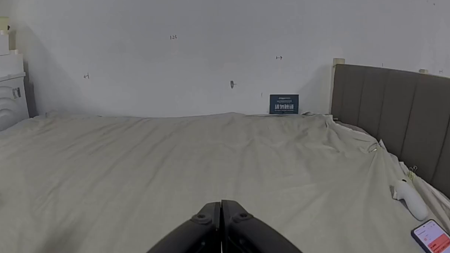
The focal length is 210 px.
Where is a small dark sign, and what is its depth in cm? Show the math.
Position in the image: (280, 104)
Edge pixels: (269, 104), (298, 104)
Size in pixels = 298 − 269 = 29 px
Actual size ≈ 17.7 cm
Distance = focal length × actual size / size in pixels = 210 × 17.7 / 29 = 128.2 cm
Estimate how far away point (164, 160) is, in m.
0.65
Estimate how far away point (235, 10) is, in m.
1.10
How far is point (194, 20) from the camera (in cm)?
112.6
